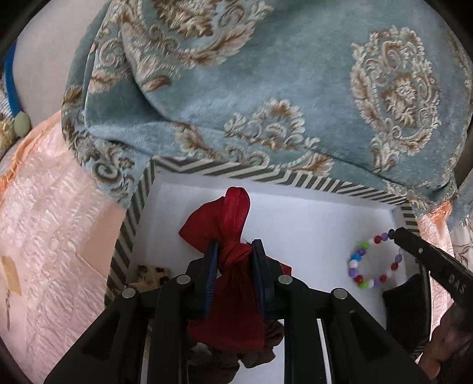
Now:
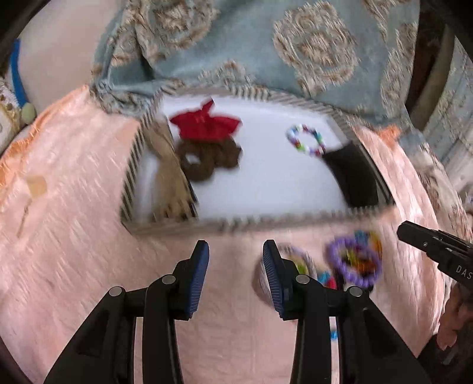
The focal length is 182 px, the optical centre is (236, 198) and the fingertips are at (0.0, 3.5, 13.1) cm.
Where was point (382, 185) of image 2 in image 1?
[428, 322]
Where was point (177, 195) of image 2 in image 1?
out of view
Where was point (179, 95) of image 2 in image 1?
[187, 173]
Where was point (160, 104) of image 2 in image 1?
[153, 186]
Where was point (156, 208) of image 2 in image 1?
out of view
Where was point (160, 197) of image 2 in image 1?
out of view
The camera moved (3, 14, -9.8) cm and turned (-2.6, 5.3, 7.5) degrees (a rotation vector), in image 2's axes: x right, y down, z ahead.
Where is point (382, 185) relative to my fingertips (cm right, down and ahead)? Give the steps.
In image 1: (428, 322)
Lens distortion: too large to triangulate
Estimated depth: about 21.2 cm
Right of the camera: about 22.4 cm
Down from the camera: about -1.9 cm
Offset = (right, down, depth) - fingertips = (22.4, -1.9, 21.2) - (0.0, 3.5, 13.1) = (22.4, -5.4, 8.1) cm
Between the fingers? no
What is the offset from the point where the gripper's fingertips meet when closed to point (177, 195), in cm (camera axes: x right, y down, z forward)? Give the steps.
In image 1: out of view, so can't triangulate
Estimated depth: about 14.1 cm
Right of the camera: about -4.8 cm
Down from the camera: about -0.2 cm
Offset = (right, down, depth) - fingertips = (-4.8, -0.2, 14.1) - (0.0, 3.5, 13.1) = (-4.8, -3.7, 1.0) cm
Between the fingers? no
